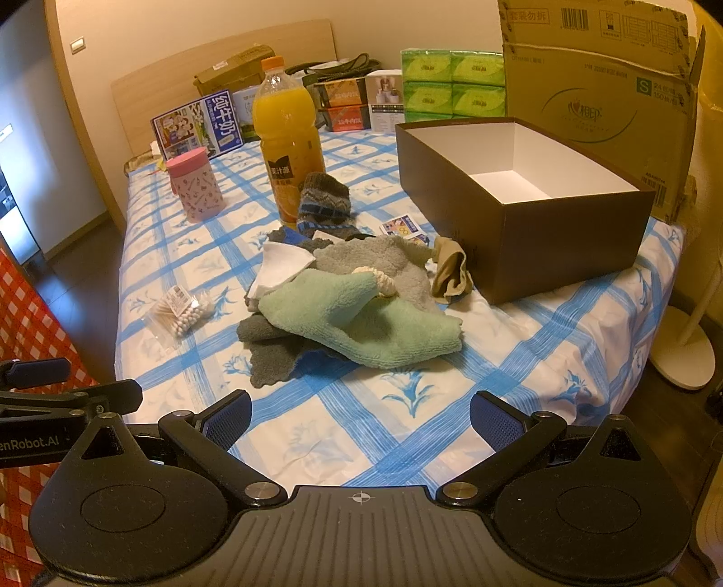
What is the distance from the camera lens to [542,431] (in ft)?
0.25

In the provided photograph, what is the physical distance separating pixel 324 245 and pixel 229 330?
149mm

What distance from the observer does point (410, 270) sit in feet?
1.21

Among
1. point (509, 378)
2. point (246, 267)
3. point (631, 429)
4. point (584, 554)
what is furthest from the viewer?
point (246, 267)

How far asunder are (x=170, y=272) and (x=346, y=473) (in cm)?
44.2

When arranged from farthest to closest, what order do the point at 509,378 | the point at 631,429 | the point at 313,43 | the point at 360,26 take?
1. the point at 313,43
2. the point at 360,26
3. the point at 509,378
4. the point at 631,429

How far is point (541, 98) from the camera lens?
0.51 metres

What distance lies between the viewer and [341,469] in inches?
9.56

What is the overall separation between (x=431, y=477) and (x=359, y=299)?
0.15m

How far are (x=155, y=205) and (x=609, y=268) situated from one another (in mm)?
1005

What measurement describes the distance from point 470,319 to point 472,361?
5.4 centimetres

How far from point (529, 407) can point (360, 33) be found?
2.04 meters

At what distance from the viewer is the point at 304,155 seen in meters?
0.43

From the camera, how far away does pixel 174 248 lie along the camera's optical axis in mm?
554

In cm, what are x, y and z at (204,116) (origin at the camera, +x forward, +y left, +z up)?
(91.3, 51.9, 65.6)

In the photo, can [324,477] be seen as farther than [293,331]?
No

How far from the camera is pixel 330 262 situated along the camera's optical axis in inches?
14.45

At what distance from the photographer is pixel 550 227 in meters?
0.28

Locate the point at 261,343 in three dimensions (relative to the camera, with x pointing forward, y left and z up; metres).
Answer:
(0.350, 0.104, -0.034)

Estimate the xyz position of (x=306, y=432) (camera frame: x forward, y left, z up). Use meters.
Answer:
(0.271, 0.045, -0.102)

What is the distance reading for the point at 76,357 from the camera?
2.179ft

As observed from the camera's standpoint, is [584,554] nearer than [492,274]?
Yes

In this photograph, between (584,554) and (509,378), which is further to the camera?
(509,378)
